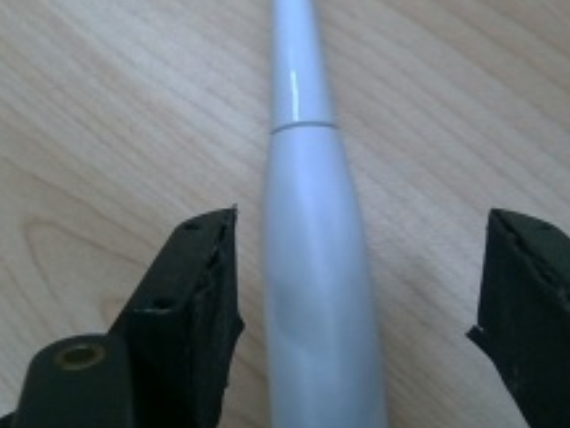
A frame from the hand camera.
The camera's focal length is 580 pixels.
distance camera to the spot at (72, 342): 71 mm.
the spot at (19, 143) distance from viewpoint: 153 mm.
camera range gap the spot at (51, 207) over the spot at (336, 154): 32 mm.
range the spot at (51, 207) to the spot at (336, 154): 78 mm.
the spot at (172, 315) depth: 70 mm.
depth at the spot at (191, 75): 153 mm.
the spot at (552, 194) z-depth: 141 mm.
